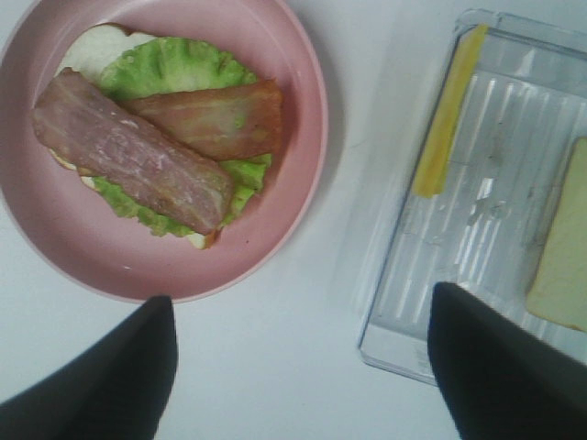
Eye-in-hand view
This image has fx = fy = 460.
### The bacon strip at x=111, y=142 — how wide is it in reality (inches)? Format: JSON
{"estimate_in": 1.6}

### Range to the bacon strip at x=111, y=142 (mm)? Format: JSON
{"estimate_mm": 271}

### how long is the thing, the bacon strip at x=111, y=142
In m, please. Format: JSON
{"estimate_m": 0.131}

